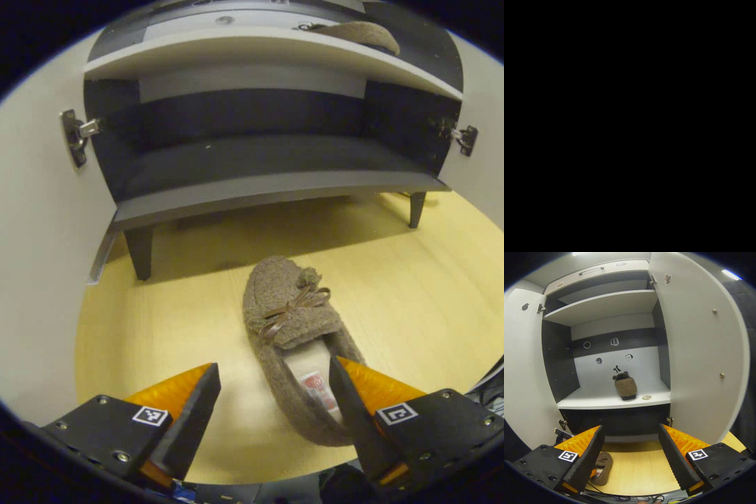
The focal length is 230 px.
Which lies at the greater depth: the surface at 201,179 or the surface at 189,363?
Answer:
surface at 201,179
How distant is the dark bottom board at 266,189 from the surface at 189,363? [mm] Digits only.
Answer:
213
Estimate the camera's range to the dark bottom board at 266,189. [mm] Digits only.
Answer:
205
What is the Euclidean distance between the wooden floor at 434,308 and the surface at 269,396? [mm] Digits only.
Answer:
240
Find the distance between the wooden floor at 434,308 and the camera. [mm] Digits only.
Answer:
212
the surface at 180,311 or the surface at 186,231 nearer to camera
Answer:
surface at 180,311
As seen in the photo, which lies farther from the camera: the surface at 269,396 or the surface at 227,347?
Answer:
surface at 227,347
